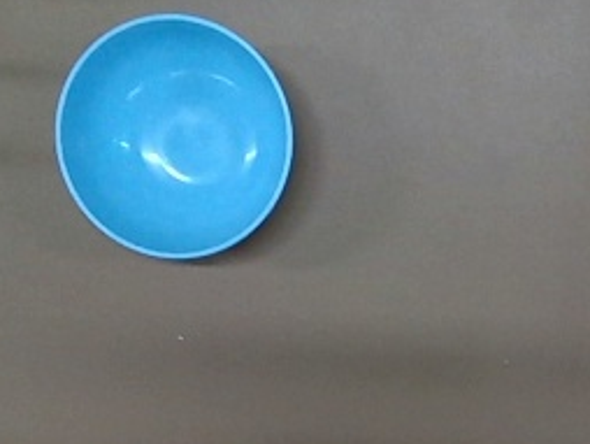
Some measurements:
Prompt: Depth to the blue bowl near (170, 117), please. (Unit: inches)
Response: Approx. 21 inches

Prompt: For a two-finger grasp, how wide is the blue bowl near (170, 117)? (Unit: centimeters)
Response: Approx. 13 centimeters

